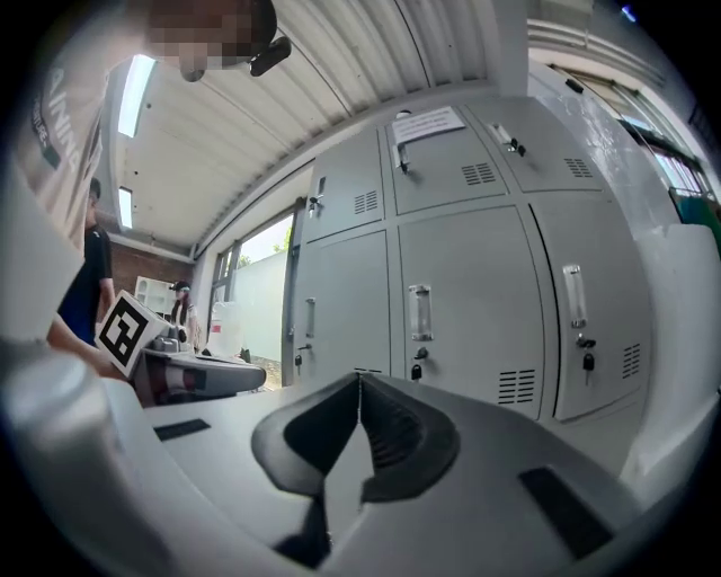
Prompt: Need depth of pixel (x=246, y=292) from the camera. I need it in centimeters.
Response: Around 212.9cm.

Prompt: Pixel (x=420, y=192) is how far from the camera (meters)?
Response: Around 0.367m.

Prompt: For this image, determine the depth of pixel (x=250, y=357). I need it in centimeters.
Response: Around 180.0cm.

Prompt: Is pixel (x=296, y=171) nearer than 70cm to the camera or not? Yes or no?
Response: No.

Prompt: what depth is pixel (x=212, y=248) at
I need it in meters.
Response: Around 2.782m.

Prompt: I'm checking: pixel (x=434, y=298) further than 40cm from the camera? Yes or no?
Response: No.

